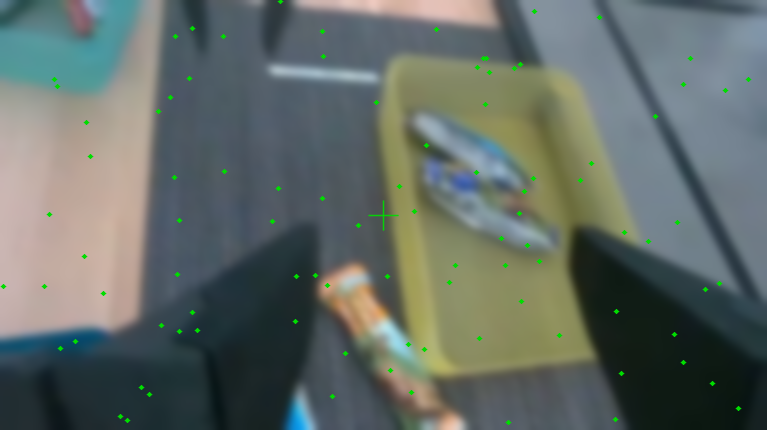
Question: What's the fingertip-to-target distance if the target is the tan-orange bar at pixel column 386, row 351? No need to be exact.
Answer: 0.26 m.

